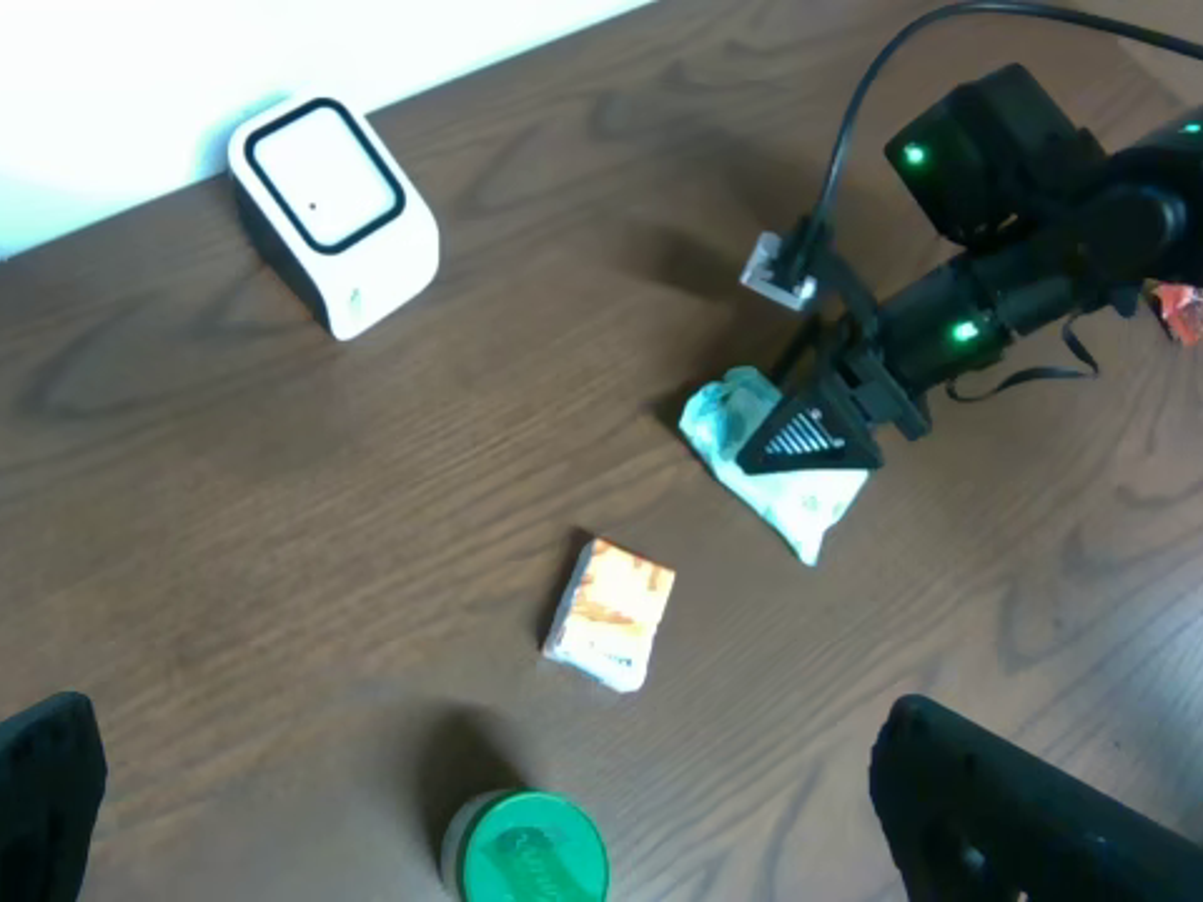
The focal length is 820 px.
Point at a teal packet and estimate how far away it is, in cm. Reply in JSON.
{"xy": [803, 499], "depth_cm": 51.5}
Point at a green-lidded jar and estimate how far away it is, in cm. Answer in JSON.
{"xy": [522, 843], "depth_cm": 35.8}
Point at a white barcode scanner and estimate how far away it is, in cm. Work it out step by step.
Position in the image: (334, 211)
Edge pixels: (261, 114), (398, 306)
Apparent span = sqrt((398 - 261)^2 + (306 - 114)^2) = 236 px
Physical span ≈ 13.8 cm
Distance = focal length * physical span / apparent span = 820 * 13.8 / 236 = 47.9 cm
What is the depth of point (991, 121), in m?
0.39
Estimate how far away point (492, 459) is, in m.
0.52
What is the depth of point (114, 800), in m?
0.41
